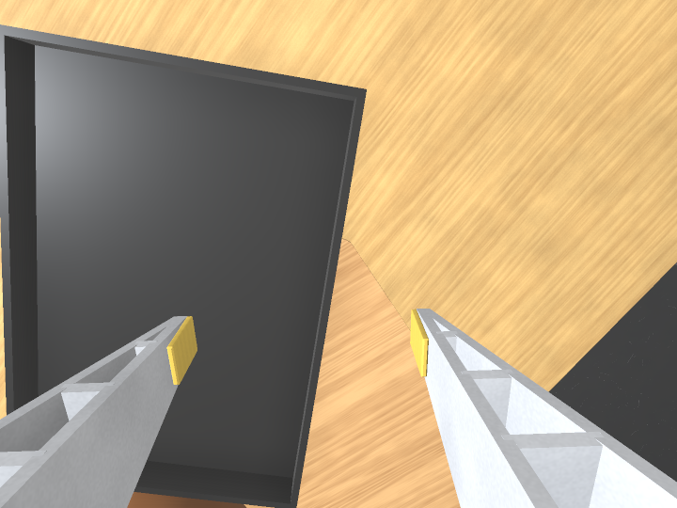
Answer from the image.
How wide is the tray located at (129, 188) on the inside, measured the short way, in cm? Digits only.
24.6

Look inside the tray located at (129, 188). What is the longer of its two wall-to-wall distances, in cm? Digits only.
36.0

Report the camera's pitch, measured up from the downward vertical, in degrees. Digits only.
15

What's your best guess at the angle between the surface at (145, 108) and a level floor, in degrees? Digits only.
0

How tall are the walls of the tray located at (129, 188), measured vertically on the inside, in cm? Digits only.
3.2

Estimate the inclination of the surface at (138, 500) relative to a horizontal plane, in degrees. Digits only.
88

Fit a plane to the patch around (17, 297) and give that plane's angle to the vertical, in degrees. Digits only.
0

